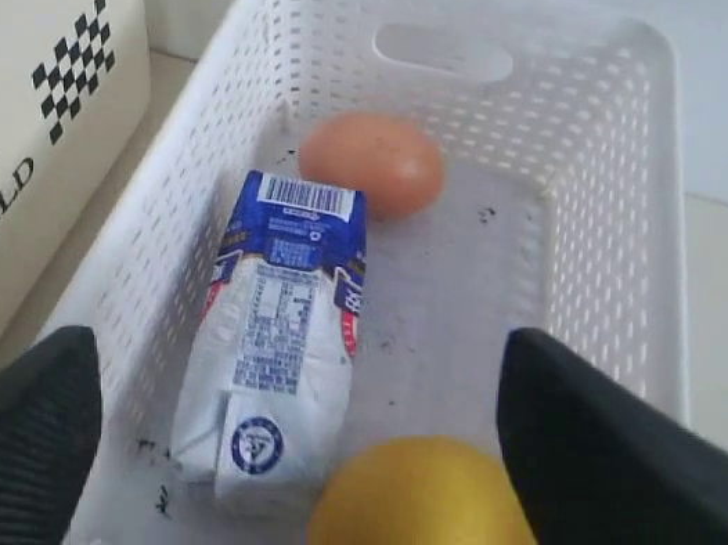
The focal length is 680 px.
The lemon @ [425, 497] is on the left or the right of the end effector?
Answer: right
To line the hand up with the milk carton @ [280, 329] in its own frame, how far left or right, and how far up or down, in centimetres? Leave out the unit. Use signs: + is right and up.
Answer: (-0.6, -3.7)
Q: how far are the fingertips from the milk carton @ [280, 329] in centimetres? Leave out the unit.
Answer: 8.3
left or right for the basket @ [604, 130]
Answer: right
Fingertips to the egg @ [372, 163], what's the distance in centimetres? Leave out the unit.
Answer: 15.6
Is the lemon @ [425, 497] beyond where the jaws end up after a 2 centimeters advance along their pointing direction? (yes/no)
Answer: Yes.
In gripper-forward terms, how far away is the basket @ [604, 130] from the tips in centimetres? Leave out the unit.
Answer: 14.4
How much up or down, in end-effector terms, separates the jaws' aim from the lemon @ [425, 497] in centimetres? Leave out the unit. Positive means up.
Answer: -6.2
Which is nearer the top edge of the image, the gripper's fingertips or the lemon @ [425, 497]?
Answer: The gripper's fingertips.
